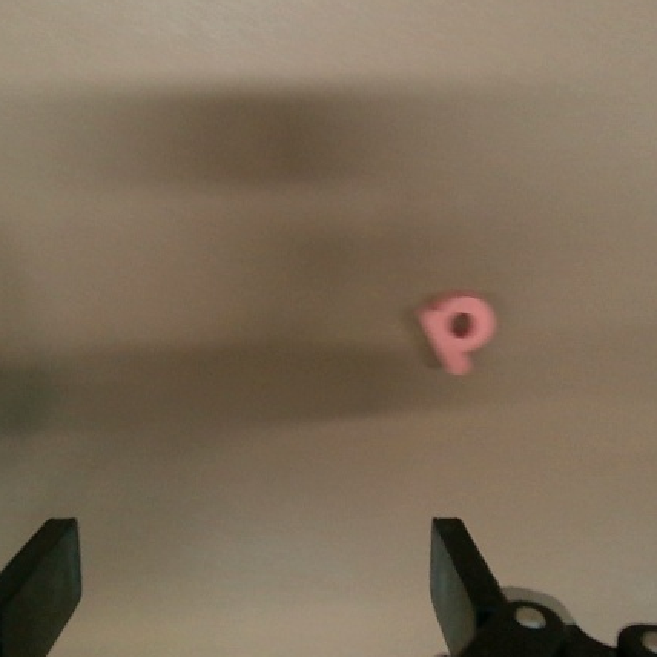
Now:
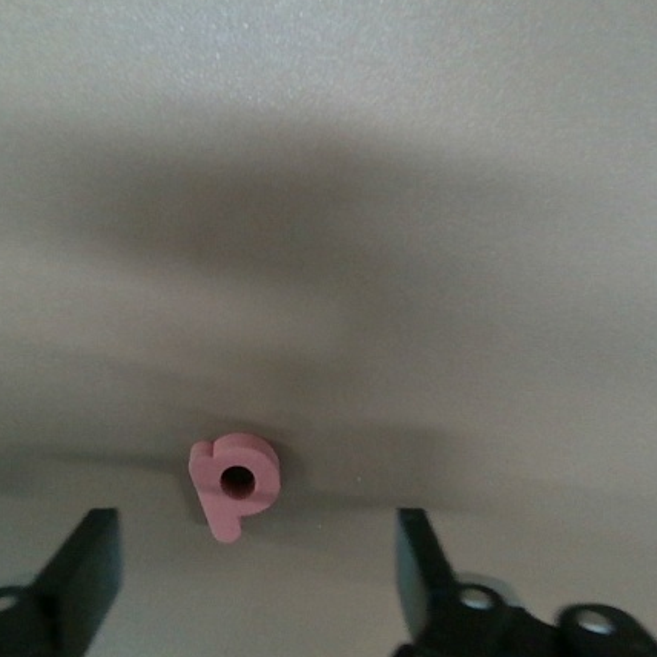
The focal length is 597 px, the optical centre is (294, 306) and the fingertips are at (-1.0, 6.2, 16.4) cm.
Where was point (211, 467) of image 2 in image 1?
[439, 314]
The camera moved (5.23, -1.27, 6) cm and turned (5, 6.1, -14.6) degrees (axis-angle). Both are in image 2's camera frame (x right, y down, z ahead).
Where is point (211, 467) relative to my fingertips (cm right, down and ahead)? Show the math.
Match in image 1: (439, 314)
Lens distortion: small
Without the rotation = (439, 314) rotated by (-5, -6.1, 14.6) degrees = (361, 393)
Parallax in x = 361 - 211 = 150 px
Pixels from centre = 361 - 294 = 67 px
Depth = (focal length * move right - pixels from centre * move ahead) / parallax = (597 * 5.23 - 67 * 6) / 150 = (3122.31 - 402) / 150 = 2720.31 / 150 = 18.1 cm
Right of the camera = (x - centre x) * depth / focal length = (211 - 294) * 18.1 / 597 = -2.5 cm
Down from the camera = (y - centre y) * depth / focal length = (467 - 306) * 18.1 / 597 = 4.9 cm
Offset = (right, down, depth) - fingertips = (-2.5, 4.9, 18.1) - (-1.0, 6.2, 16.4) = (-1.5, -1.3, 1.7) cm
Between the fingers? no
